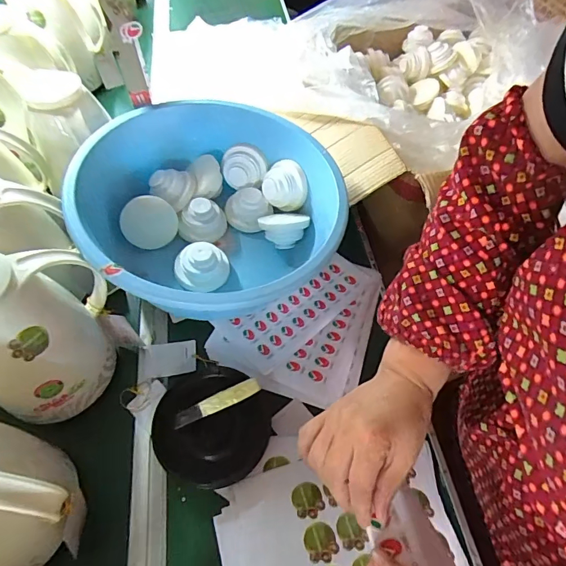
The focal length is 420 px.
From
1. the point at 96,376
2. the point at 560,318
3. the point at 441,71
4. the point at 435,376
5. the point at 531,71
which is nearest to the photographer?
the point at 560,318

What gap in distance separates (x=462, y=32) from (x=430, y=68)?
0.19 metres

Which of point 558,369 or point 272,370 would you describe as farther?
point 272,370

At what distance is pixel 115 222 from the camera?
61.5 centimetres

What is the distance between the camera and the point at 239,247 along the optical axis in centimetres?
68.4

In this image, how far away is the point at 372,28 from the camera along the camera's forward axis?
3.474 ft

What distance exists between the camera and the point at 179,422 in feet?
1.68

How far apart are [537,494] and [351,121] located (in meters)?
0.65

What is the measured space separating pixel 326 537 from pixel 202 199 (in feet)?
1.61

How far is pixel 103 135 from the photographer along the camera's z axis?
1.974 feet

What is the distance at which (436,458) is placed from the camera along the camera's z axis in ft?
1.65

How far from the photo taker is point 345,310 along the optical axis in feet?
2.03

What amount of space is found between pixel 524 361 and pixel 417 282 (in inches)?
4.41

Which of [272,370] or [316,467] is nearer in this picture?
[316,467]

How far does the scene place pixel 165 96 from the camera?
5.025 feet

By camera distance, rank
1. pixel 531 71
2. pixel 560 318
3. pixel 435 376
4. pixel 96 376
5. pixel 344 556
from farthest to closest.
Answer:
pixel 531 71, pixel 96 376, pixel 344 556, pixel 435 376, pixel 560 318

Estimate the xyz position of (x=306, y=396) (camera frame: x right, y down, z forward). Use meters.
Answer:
(0.030, 0.147, 0.547)

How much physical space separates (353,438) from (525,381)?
0.457 ft

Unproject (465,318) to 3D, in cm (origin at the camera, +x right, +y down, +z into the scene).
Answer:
(15.2, 2.9, 35.2)

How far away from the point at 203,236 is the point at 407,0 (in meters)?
0.85

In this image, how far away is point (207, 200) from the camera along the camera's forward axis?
26.27 inches

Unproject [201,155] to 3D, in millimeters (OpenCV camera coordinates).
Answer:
(-137, -214, 708)
